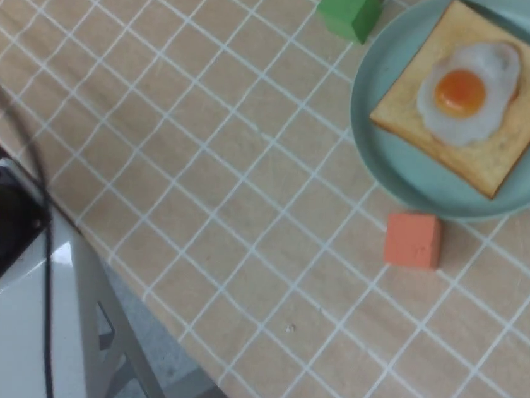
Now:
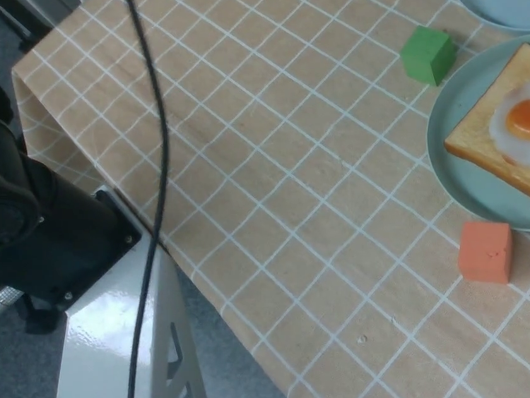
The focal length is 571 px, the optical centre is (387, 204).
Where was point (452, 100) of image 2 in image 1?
[378, 63]
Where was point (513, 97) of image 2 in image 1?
[442, 66]
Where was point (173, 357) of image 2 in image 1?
[105, 329]
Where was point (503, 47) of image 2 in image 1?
[433, 2]
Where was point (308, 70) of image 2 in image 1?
[217, 19]
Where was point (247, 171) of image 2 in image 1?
[157, 143]
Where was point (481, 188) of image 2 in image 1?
[409, 166]
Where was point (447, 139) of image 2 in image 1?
[372, 113]
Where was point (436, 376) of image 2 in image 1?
[366, 365]
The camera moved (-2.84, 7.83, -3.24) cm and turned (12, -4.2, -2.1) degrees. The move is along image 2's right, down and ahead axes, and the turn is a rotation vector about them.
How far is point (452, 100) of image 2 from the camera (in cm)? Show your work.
In image 1: (378, 63)
Lens distortion: small
Corrected for the turn = (378, 63) rotated by (-12, 4.2, 2.1) degrees = (423, 186)
Shift in y = 186 - 100 = 86 px
Pixels from centre = 186 - 204 = -18 px
Depth = (focal length * move down - pixels from centre * move ahead) / shift = (571 * 7.83 - (-18) * (-3.24)) / 86 = (4470.93 - 58.32) / 86 = 4412.61 / 86 = 51.3 cm
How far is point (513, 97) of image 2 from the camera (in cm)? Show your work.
In image 1: (442, 66)
Lens distortion: small
Corrected for the turn = (442, 66) rotated by (-12, 4.2, 2.1) degrees = (485, 190)
Shift in y = 190 - 97 = 93 px
Pixels from centre = 190 - 204 = -14 px
Depth = (focal length * move down - pixels from centre * move ahead) / shift = (571 * 7.83 - (-14) * (-3.24)) / 93 = (4470.93 - 45.36) / 93 = 4425.57 / 93 = 47.6 cm
